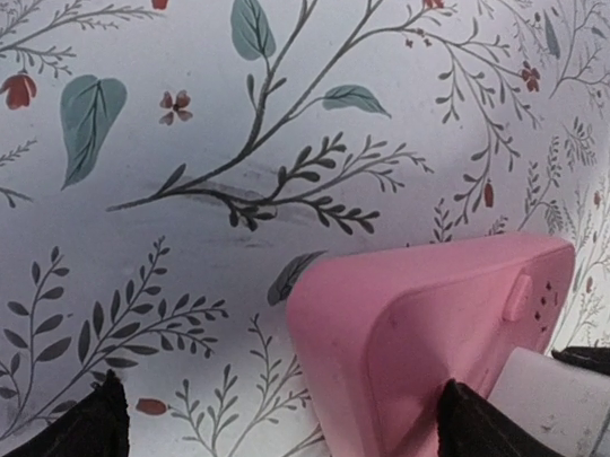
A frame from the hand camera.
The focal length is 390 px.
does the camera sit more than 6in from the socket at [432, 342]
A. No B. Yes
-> A
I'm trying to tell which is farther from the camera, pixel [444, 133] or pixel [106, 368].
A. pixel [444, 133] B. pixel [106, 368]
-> A
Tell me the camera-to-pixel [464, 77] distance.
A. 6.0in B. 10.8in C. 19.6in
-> A
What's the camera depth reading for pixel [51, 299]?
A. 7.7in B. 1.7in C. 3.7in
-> C
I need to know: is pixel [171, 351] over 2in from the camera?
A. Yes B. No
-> A
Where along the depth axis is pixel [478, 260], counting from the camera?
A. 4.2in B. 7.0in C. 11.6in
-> A
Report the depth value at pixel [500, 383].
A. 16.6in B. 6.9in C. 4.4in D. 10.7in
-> C
